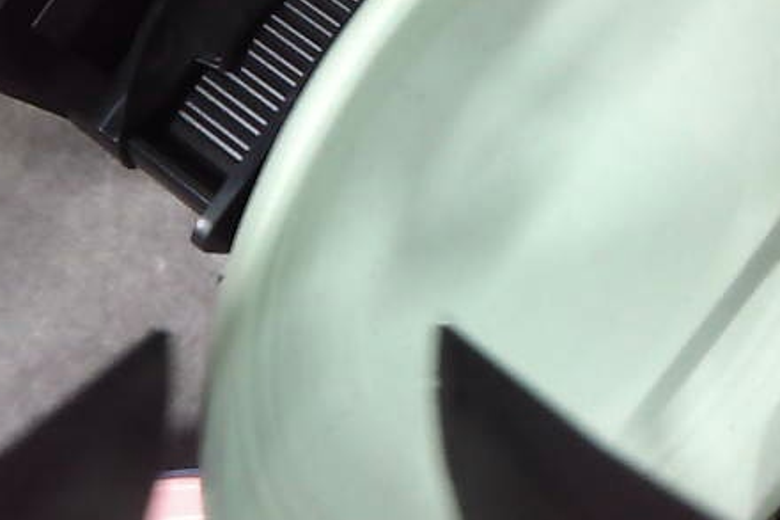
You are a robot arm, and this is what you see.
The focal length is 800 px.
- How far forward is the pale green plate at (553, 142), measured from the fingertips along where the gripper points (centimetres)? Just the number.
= 3.6
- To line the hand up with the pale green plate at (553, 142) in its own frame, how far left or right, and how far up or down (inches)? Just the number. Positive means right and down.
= [+1.8, -0.8]
